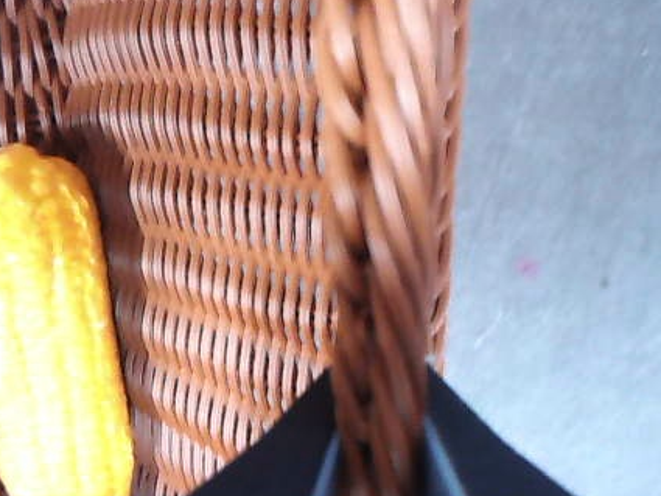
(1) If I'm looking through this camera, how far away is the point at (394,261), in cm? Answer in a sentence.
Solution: From the viewpoint of this photo, the point at (394,261) is 9.5 centimeters away.
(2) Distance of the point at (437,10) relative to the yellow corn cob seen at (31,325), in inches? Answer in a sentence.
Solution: A string stretched from the yellow corn cob seen at (31,325) to the point at (437,10) would measure 6.7 inches.
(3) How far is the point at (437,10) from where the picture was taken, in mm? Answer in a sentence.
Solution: Measured from the camera, the point at (437,10) is 90 millimeters away.
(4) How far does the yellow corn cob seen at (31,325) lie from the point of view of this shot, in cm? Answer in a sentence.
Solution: The camera is separated from the yellow corn cob seen at (31,325) by 21.5 centimeters.
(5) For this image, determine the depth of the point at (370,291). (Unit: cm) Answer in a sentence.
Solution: Seen from the camera, the point at (370,291) lies at a depth of 9.8 centimeters.
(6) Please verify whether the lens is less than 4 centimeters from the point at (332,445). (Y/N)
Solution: N
